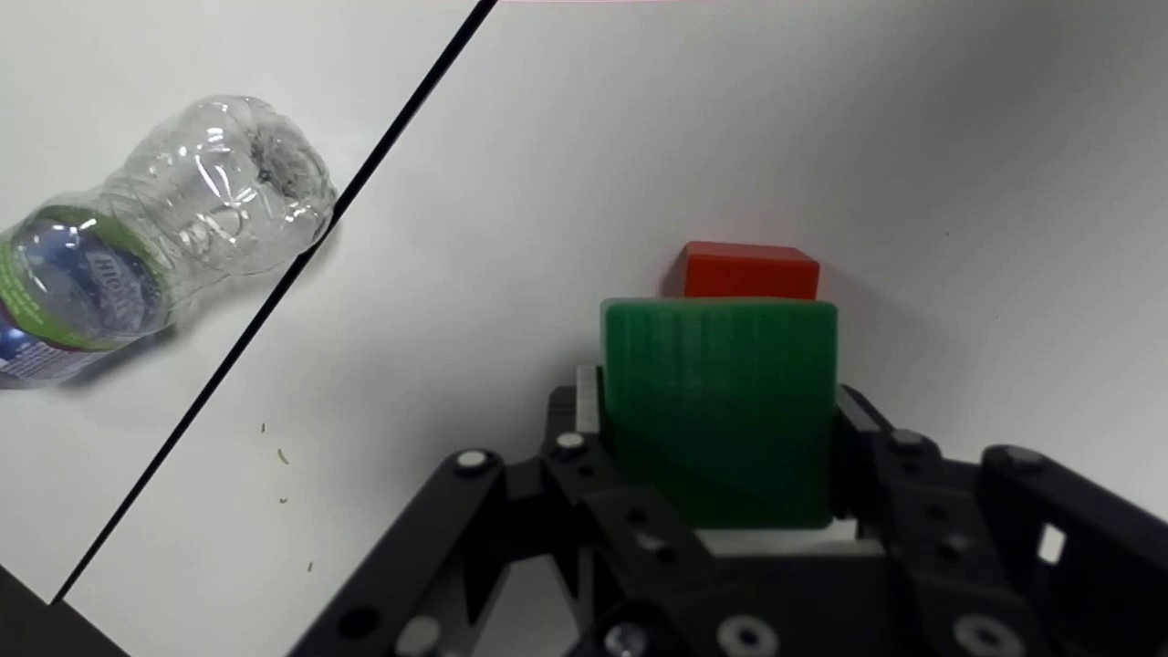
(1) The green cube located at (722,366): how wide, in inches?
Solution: 2.0 inches
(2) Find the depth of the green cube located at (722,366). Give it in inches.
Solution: 5.5 inches
